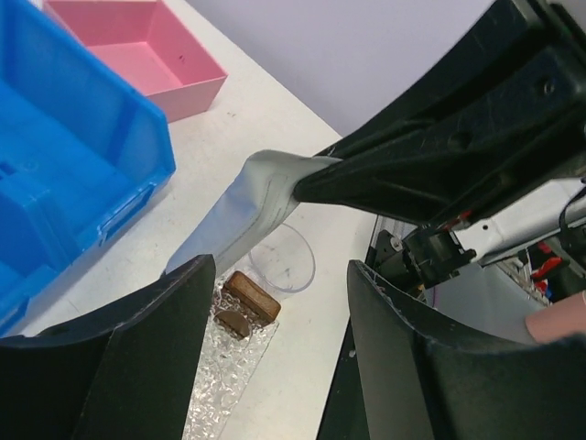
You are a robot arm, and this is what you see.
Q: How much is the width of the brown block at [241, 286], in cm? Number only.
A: 2.1
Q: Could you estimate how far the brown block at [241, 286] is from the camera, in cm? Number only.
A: 34.1
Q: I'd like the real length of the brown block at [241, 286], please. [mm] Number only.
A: 58
